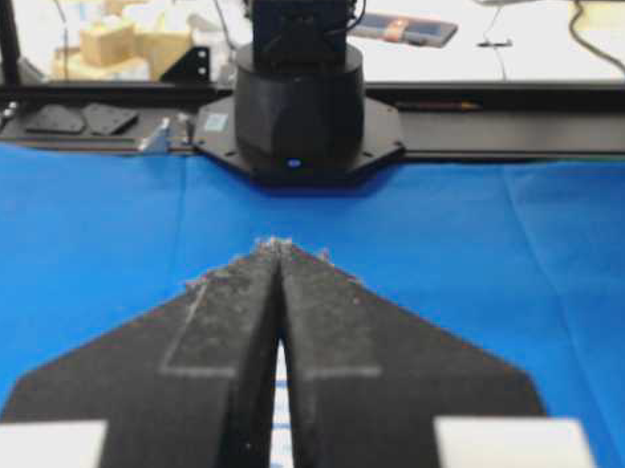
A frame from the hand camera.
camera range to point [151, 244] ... 697 mm.
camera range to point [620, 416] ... 541 mm.
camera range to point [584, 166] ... 839 mm.
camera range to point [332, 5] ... 757 mm.
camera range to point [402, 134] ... 904 mm.
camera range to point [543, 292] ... 655 mm.
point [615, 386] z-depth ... 566 mm.
